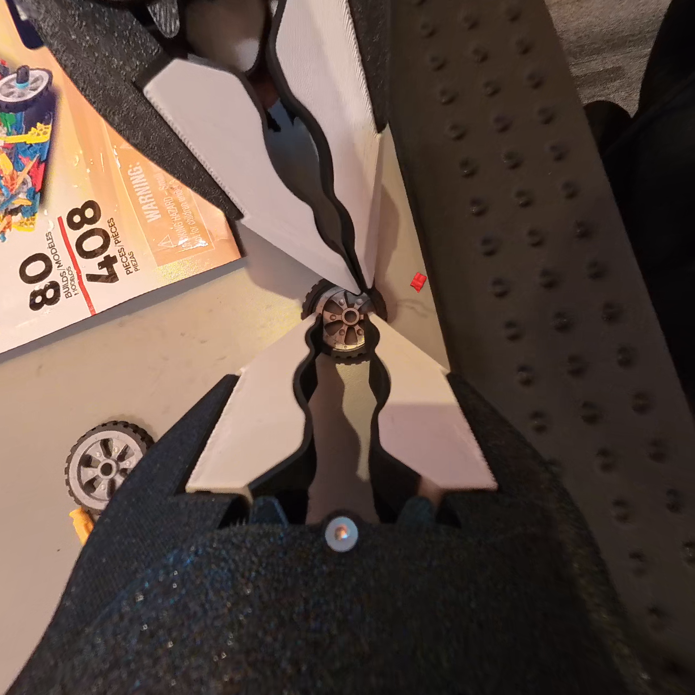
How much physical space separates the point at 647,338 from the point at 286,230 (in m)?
0.17

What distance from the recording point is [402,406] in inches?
3.24

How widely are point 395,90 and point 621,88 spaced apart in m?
1.55

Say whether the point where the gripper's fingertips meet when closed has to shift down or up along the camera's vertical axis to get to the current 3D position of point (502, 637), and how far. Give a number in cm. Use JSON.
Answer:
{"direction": "down", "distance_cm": 5.6}

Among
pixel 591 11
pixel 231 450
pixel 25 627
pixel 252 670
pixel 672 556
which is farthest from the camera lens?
pixel 591 11

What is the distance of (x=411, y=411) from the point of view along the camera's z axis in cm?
8.1

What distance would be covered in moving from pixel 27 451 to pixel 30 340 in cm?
5.9

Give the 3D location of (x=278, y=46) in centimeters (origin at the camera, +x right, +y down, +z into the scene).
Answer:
(-1.9, -8.5, 8.2)

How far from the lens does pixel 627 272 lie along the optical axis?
0.14 metres

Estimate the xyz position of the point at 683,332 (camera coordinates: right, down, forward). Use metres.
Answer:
(0.168, -0.007, 0.146)

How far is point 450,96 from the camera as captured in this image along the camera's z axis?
0.15 metres

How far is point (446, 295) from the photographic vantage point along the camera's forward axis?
152mm

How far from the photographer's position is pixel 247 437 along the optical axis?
7.3 cm

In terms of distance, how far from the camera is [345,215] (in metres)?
0.12

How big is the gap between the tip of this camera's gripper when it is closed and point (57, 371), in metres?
0.16

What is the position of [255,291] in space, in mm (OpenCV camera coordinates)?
(-52, -32, 164)

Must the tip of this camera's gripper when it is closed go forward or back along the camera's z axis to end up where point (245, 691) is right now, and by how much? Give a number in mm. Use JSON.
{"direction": "back", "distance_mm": 115}

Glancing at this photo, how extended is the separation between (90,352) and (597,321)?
26.2cm

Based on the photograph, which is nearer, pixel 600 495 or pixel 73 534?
pixel 600 495

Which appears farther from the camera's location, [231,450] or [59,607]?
[231,450]

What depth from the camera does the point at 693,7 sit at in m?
0.15

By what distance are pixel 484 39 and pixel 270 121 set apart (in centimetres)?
12.6

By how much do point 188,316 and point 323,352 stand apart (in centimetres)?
8.0

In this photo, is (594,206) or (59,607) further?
(594,206)

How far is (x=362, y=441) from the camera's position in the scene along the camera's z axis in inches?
6.03

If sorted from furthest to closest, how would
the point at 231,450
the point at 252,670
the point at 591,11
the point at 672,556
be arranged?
the point at 591,11
the point at 672,556
the point at 231,450
the point at 252,670

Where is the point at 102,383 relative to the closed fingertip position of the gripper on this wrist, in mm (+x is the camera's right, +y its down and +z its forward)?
(-134, 35, 8)
